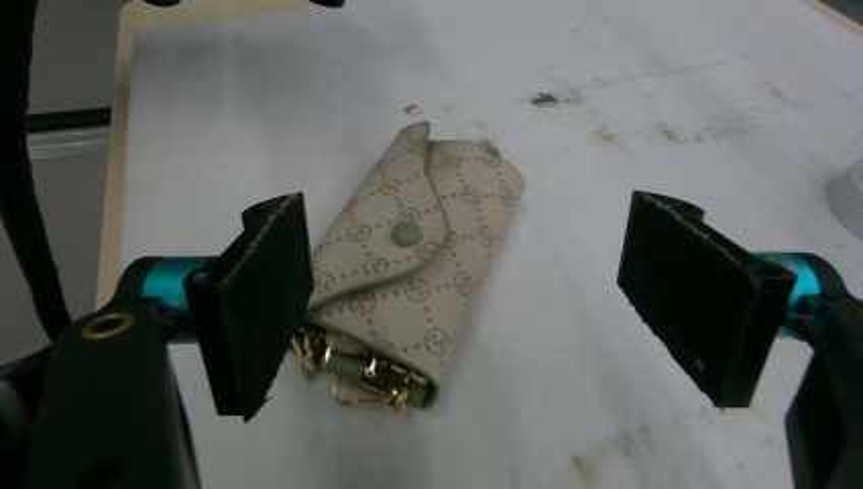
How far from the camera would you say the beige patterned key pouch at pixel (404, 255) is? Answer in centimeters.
approximately 14.8 cm
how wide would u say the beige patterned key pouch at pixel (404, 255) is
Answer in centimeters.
approximately 5.6 cm
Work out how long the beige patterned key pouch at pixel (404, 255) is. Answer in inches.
approximately 4.5 in
